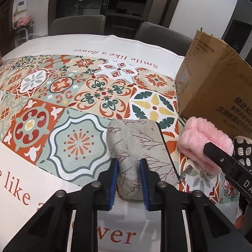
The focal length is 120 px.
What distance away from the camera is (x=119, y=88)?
0.214 meters

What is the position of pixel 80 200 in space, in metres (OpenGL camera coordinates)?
(-0.027, -0.044, -0.057)

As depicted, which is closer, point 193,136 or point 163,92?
point 193,136

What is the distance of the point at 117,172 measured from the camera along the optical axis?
9.9 centimetres

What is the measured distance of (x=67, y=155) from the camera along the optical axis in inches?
5.10

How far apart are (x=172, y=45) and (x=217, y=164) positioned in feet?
2.020

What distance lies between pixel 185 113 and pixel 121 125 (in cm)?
12.2

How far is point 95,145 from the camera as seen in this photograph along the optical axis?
0.473 feet

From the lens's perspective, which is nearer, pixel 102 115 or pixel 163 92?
pixel 102 115

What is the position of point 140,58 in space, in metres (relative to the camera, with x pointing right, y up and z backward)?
(0.041, 0.206, -0.321)

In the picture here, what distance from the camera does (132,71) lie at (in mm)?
263

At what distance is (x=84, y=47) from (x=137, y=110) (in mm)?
324

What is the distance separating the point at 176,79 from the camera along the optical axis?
266 millimetres

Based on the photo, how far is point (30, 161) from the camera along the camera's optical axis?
11.2cm

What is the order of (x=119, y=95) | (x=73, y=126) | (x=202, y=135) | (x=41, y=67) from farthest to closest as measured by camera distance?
(x=41, y=67), (x=119, y=95), (x=73, y=126), (x=202, y=135)

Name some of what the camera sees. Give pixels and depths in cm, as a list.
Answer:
- grey cloth pouch (140,141): 13.9 cm
- patterned tablecloth (83,97): 18.8 cm
- pink roll (201,141): 13.0 cm

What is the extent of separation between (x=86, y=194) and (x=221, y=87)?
201mm

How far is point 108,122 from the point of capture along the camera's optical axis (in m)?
0.167
